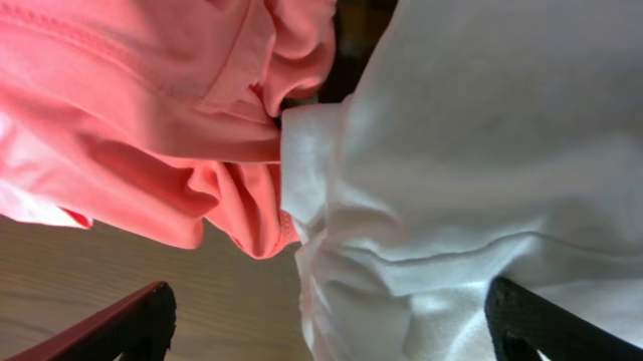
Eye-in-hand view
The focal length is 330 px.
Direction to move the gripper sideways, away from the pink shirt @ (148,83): right.
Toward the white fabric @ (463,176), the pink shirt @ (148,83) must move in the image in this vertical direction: down.
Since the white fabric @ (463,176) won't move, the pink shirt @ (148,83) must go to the right in the image to meet it.
